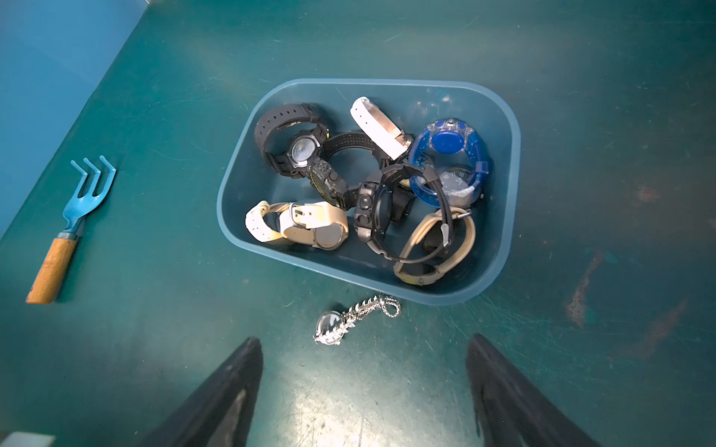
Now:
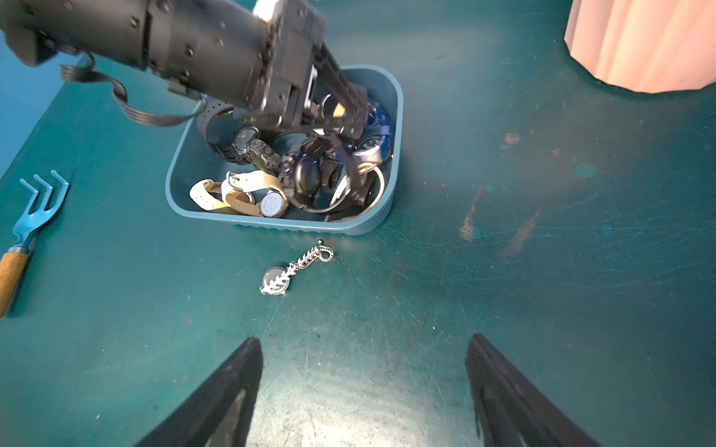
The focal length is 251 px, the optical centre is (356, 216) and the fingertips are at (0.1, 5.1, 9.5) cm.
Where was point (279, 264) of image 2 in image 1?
[333, 306]
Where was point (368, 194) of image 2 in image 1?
[451, 243]
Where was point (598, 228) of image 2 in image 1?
out of view
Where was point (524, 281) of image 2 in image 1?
[658, 396]
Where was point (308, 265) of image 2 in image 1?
[368, 314]
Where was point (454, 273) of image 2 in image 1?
[555, 363]
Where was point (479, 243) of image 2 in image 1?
[592, 329]
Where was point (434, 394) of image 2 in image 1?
out of view
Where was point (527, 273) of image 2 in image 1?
[663, 386]
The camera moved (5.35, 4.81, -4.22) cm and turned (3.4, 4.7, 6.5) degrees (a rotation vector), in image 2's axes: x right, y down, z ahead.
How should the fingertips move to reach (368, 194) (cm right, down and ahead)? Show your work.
Match in image 1: (451, 243)
Lens distortion: small
With the camera's turn undone = (451, 243) rotated by (-3.4, -4.7, -6.5) degrees = (432, 248)
Disparity in x = 432 − 368 = 64 px
Pixels from centre = 432 − 356 = 76 px
Depth = (focal length × move right − pixels from centre × move ahead) / disparity = (251 × 5.35 − 76 × (-4.22)) / 64 = (1342.85 − (-320.72)) / 64 = 1663.57 / 64 = 26.0 cm
Right of the camera ≈ 1.3 cm
Down from the camera ≈ -2.1 cm
Offset = (right, down, depth) − fingertips = (1.3, -2.1, 26.0) − (0.1, 5.1, 9.5) = (1.2, -7.2, 16.5) cm
Between the fingers? no
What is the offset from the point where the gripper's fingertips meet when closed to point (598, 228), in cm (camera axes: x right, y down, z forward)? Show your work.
Match in image 1: out of view, so can't triangulate
Estimated depth ≈ 22.5 cm
Right of the camera = (x − centre x) × depth / focal length = (598 − 356) × 22.5 / 251 = 21.7 cm
Down from the camera = (y − centre y) × depth / focal length = (228 − 216) × 22.5 / 251 = 1.1 cm
Offset = (right, down, depth) − fingertips = (21.7, 1.1, 22.5) − (0.1, 5.1, 9.5) = (21.6, -4.0, 13.0) cm
Between the fingers? no
